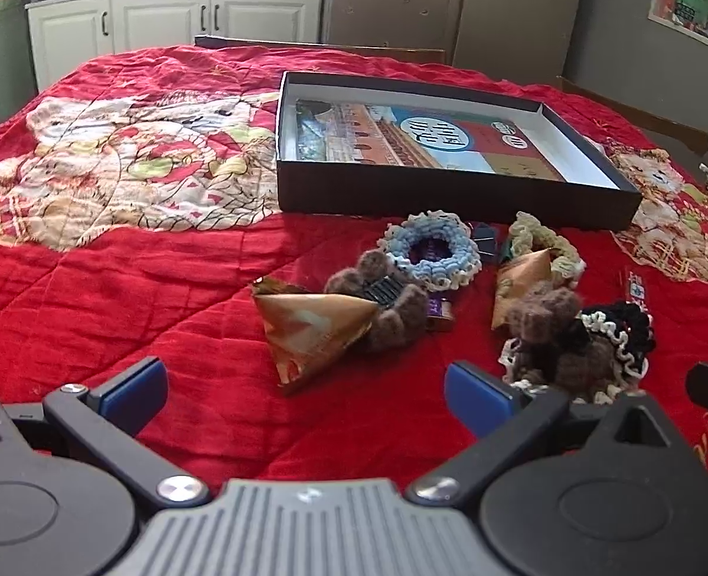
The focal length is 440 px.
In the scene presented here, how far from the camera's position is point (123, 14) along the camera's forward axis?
4.561 ft

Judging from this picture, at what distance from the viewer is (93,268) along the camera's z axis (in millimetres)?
234

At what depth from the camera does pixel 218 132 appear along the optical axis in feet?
1.249

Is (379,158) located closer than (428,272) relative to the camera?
No

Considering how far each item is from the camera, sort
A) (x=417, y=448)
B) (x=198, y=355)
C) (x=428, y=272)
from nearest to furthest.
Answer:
(x=417, y=448), (x=198, y=355), (x=428, y=272)

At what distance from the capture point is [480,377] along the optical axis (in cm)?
12.3

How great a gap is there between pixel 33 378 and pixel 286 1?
176.0 cm

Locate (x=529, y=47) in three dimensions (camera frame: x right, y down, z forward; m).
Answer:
(0.666, -0.853, 1.339)

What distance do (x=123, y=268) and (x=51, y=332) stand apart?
0.061 metres

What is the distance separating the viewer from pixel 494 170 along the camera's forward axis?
386 millimetres

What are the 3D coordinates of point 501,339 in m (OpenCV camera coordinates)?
(0.084, 0.030, 0.239)

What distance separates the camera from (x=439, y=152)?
0.396m

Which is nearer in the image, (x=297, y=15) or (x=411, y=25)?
(x=411, y=25)

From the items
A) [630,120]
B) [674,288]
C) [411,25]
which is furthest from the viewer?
[411,25]

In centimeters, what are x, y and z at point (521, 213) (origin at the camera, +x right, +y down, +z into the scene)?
(12.0, -5.1, 29.5)

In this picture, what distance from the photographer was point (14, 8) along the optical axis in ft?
4.200

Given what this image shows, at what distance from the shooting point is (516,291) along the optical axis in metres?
0.240

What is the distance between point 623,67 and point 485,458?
63.59 inches

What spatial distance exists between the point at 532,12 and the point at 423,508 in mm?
1683

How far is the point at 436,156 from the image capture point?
0.387 meters

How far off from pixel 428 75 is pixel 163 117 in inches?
15.42

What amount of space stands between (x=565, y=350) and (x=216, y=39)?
2.413ft

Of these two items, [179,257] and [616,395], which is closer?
[616,395]
